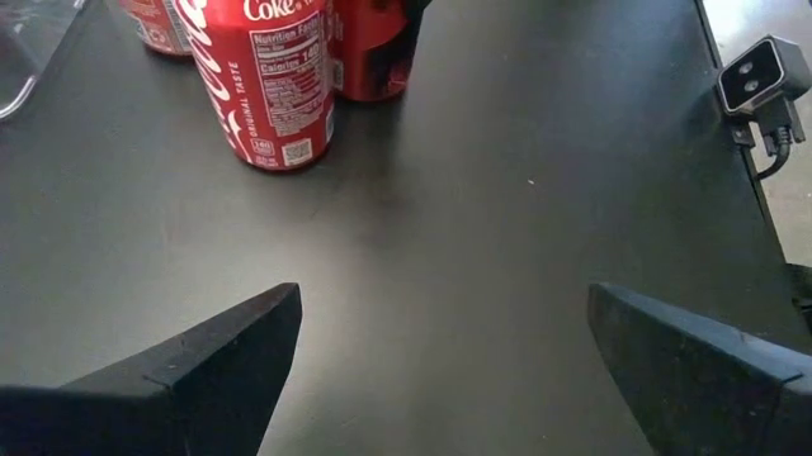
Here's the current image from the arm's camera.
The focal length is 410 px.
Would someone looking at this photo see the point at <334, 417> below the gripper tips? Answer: Yes
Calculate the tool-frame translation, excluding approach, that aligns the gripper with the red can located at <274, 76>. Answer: Left: 7.0 centimeters, up: 5.9 centimeters
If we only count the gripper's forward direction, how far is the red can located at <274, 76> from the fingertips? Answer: Around 9.5 centimeters
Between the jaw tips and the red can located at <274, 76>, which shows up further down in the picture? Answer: The jaw tips
